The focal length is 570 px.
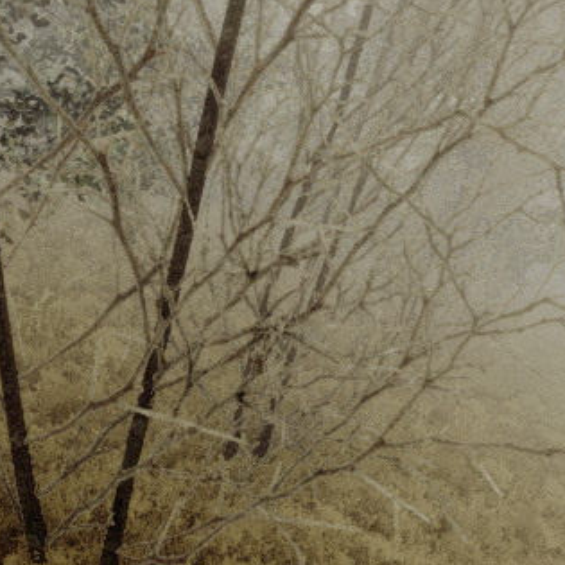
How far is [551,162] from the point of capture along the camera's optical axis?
106 inches

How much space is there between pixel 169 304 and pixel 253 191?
25078 mm

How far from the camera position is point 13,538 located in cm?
490

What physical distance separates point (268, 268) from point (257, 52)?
1.52 meters

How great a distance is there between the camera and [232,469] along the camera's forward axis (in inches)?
255

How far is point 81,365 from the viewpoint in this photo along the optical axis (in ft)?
28.8

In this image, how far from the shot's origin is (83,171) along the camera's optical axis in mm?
4442

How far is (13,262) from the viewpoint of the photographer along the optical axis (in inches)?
460

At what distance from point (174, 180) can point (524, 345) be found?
16710mm

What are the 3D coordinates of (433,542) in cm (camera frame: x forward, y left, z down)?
(701, -196, 339)

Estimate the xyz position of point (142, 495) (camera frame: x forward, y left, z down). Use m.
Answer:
(5.59, 1.41, 2.18)

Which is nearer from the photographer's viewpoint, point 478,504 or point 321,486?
point 321,486

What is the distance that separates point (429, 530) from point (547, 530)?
149cm

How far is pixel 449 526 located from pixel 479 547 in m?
0.66

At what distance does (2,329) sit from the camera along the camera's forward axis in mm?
3795

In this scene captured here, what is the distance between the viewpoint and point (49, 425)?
263 inches

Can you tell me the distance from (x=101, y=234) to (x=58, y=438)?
992cm

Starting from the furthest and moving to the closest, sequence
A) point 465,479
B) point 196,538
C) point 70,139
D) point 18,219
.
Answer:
point 18,219
point 465,479
point 196,538
point 70,139

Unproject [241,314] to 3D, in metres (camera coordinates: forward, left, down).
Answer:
(12.76, 0.90, 0.80)

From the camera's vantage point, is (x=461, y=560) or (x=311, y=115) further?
(x=461, y=560)

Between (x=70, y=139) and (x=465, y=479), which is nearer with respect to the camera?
(x=70, y=139)

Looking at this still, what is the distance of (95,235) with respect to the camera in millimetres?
14939

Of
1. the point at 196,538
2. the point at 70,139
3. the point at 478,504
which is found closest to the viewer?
the point at 70,139
